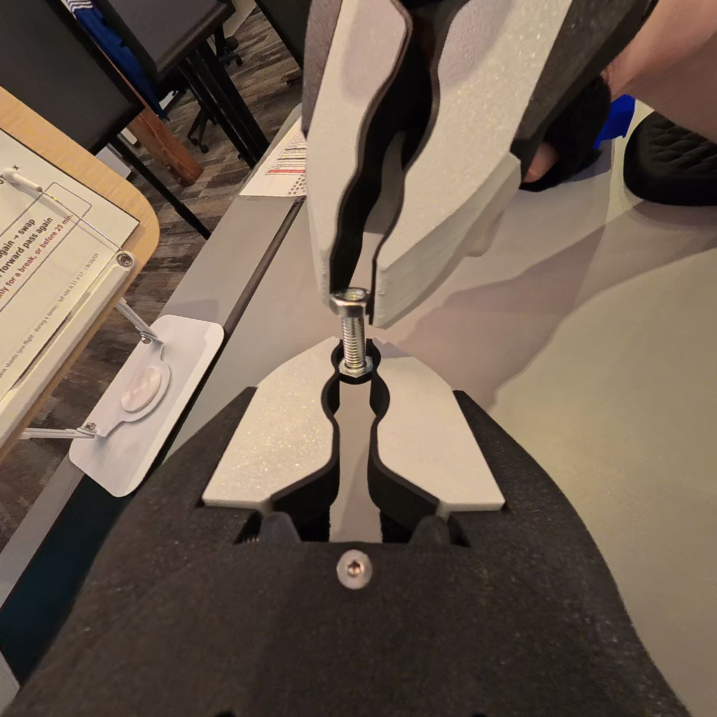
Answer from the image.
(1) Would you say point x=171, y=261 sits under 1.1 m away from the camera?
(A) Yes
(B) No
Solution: B
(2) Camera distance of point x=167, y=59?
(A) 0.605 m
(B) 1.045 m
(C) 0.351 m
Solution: A
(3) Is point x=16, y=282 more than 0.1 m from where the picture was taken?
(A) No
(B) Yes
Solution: B
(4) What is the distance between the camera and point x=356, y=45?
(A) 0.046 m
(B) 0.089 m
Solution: B
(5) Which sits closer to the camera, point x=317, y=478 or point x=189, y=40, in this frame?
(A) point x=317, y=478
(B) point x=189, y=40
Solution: A
